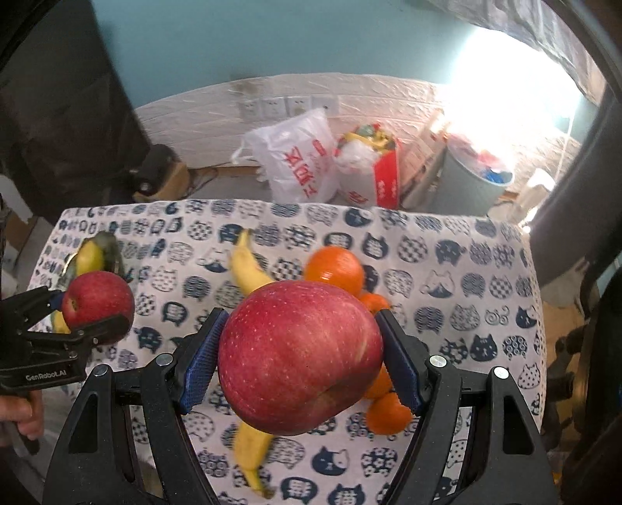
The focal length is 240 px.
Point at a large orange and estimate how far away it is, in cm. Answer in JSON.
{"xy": [333, 265], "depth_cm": 25.0}
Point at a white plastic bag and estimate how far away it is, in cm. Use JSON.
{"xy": [294, 151], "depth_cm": 67.6}
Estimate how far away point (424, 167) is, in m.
0.65
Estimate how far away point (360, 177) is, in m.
0.60
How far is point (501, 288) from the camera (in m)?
0.25
